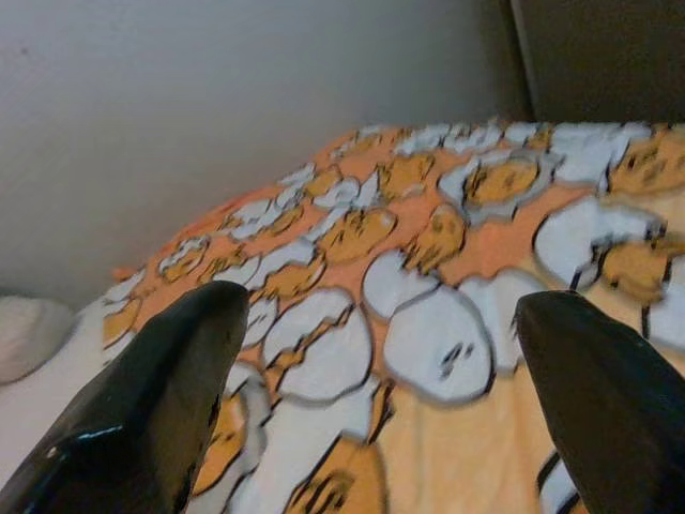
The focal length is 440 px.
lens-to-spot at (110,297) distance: 100 centimetres
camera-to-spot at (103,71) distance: 96 centimetres
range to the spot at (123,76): 98 centimetres
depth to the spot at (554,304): 9 centimetres
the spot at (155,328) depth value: 7 centimetres
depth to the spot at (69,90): 94 centimetres
